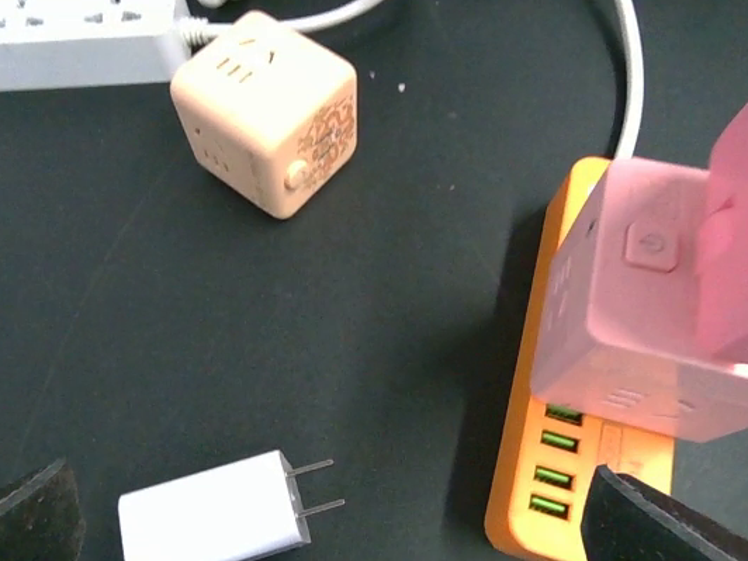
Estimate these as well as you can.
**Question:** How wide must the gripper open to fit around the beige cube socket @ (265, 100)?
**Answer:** 7.5 cm.

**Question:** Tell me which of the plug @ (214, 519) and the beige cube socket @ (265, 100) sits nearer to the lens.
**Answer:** The plug.

